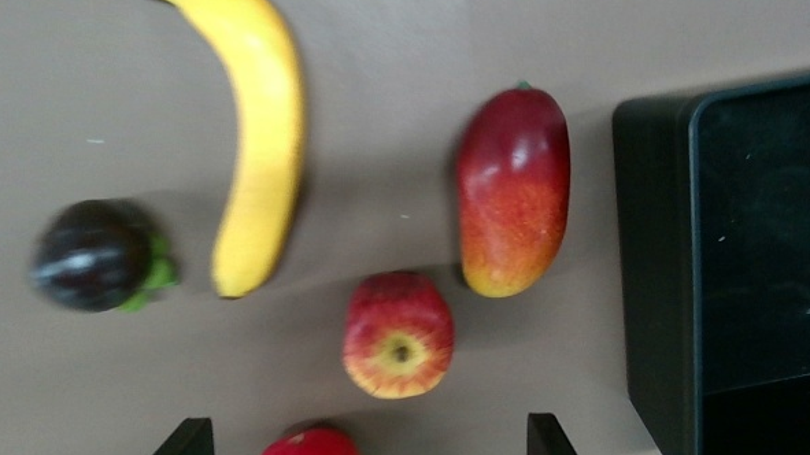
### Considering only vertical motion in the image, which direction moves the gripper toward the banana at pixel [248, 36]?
up

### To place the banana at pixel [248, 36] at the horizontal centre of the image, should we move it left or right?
right

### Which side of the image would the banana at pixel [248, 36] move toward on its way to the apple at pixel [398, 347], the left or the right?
right

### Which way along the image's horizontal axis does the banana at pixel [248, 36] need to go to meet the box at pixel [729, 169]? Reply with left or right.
right

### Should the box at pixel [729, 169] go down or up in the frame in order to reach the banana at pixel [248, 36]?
up

